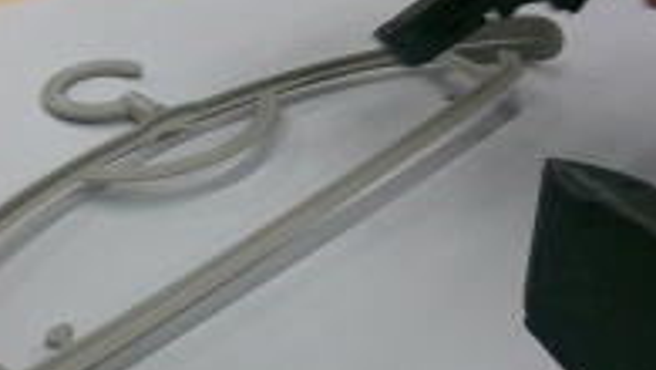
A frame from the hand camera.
Find the depth of the surface at (x=321, y=122). Give it in inches.
=> 14.9 inches.
Let me know the depth of the surface at (x=280, y=257). Give it in inches.
=> 11.6 inches.
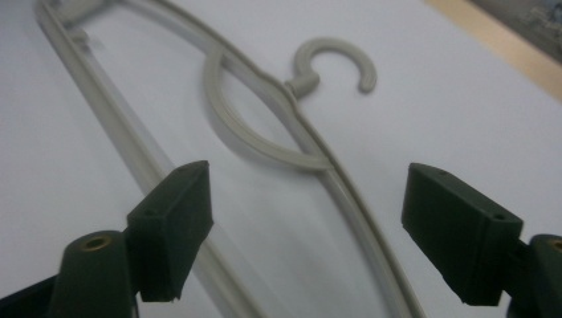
Find the depth of the surface at (x=212, y=285). Give it in inches.
=> 5.6 inches.
Let me know the depth of the surface at (x=55, y=162). Give it in inches.
=> 6.3 inches.
